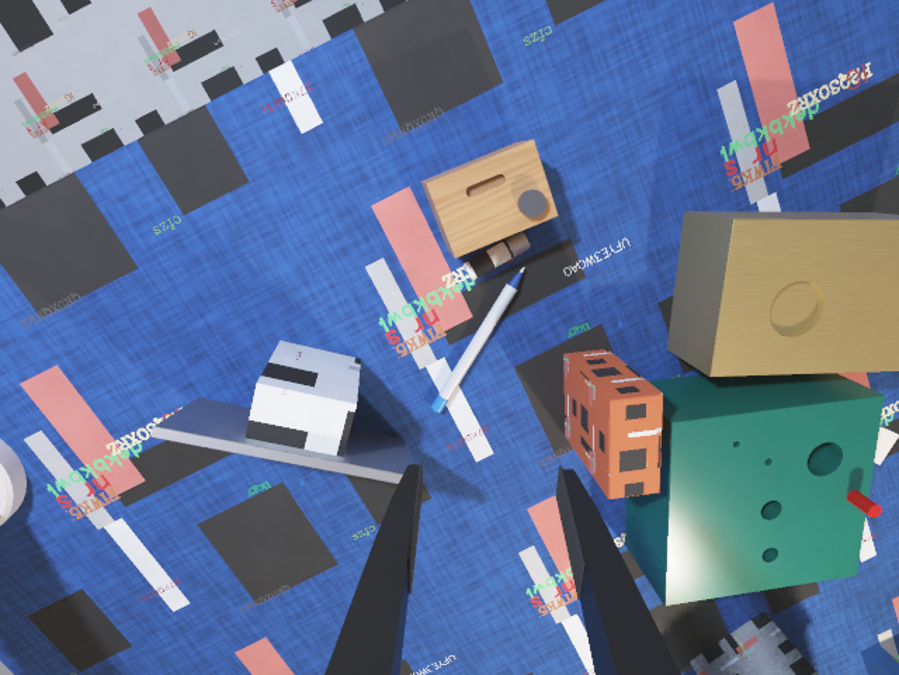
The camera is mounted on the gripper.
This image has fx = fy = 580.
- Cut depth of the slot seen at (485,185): 0.5 centimetres
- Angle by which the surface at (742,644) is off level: 90 degrees
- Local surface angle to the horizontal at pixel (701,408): 90 degrees
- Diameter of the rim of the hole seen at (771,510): 1.7 centimetres
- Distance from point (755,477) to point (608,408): 14.7 centimetres
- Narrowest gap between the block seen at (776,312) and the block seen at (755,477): 1.4 centimetres
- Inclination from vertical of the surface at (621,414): 90 degrees
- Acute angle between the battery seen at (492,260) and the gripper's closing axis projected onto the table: 30 degrees
